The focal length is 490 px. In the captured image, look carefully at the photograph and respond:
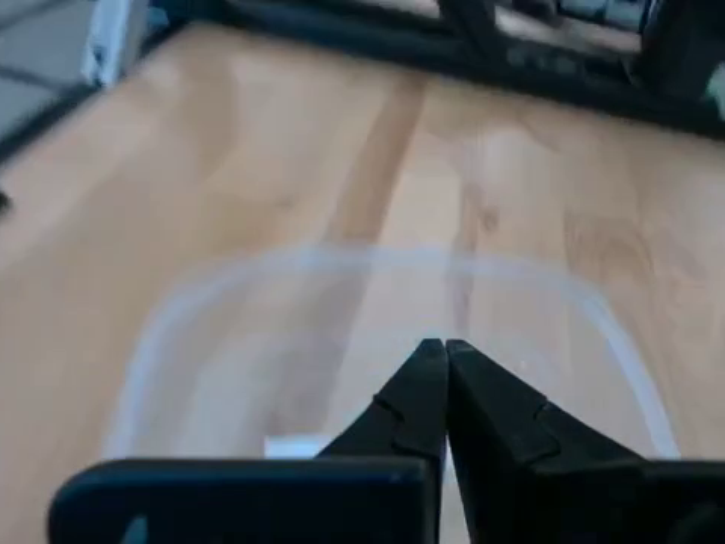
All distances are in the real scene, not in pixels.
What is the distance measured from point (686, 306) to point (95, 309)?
25.9 centimetres

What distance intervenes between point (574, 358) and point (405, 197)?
0.382 ft

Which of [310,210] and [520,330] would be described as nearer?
[520,330]

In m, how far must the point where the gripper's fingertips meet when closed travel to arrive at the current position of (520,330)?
0.108

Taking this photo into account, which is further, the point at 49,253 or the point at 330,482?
the point at 49,253

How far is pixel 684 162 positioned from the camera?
315 mm

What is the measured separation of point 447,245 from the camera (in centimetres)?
23.5

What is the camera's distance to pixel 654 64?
0.332 metres

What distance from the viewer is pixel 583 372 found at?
193mm

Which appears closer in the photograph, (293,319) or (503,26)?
(293,319)

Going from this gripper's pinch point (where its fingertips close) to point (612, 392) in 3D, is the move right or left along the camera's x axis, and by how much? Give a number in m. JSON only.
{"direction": "right", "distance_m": 0.082}

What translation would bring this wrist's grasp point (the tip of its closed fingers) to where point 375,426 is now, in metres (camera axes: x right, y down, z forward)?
(-0.016, 0.002, -0.042)

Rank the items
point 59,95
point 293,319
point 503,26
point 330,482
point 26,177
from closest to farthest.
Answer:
point 330,482
point 293,319
point 26,177
point 59,95
point 503,26

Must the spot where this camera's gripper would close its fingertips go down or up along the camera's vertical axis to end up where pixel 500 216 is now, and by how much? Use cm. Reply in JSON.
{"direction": "up", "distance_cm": 4.8}

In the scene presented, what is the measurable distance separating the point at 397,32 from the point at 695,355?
0.937 ft

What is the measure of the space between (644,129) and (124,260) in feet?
1.129

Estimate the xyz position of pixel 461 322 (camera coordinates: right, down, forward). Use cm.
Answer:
(4.2, 2.1, 20.4)

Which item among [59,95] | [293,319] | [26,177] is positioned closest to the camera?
[293,319]

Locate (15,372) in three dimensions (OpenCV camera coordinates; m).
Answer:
(-0.117, 0.034, 0.171)

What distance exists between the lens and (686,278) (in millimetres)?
236

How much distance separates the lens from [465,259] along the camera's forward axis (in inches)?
9.04

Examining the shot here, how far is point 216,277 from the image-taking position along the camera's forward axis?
208 millimetres

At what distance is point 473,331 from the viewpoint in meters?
0.201

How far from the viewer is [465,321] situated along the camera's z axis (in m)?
0.205

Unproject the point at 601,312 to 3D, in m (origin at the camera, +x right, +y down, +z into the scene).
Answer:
(0.109, 0.018, 0.216)

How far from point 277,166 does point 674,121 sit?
0.285m
